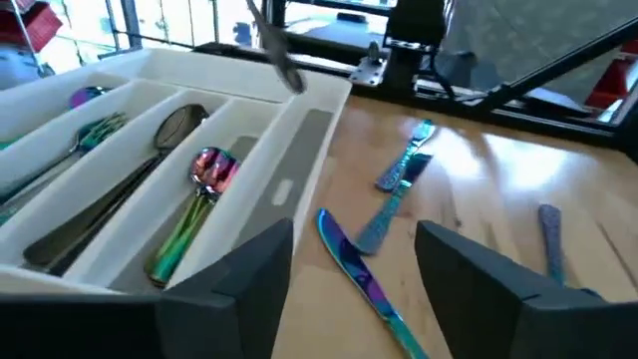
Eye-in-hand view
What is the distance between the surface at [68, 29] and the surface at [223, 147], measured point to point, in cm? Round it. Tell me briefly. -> Best guess: 421 cm.
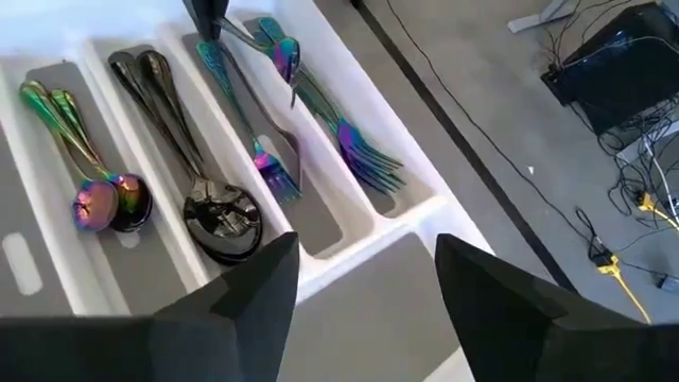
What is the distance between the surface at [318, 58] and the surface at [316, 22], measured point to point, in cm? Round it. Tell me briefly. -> Best guess: 3 cm.
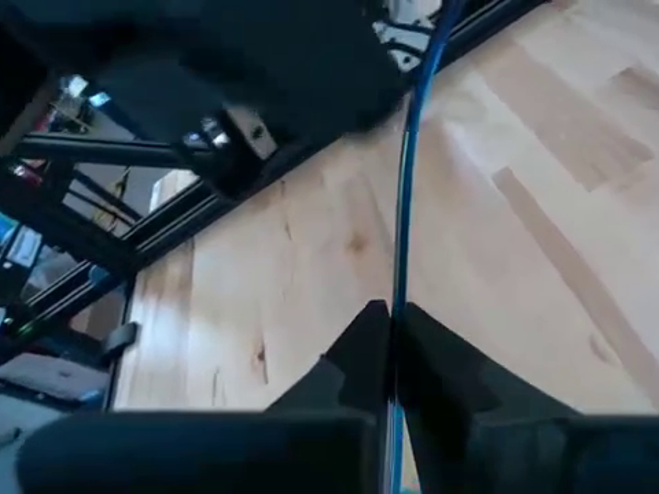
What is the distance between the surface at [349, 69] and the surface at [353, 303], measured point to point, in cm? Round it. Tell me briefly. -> Best guess: 28 cm.
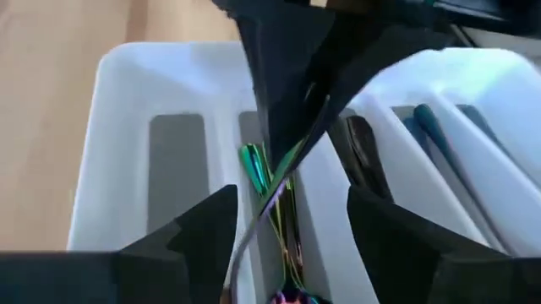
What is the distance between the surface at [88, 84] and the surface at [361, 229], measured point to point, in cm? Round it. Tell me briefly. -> Best guess: 21 cm.
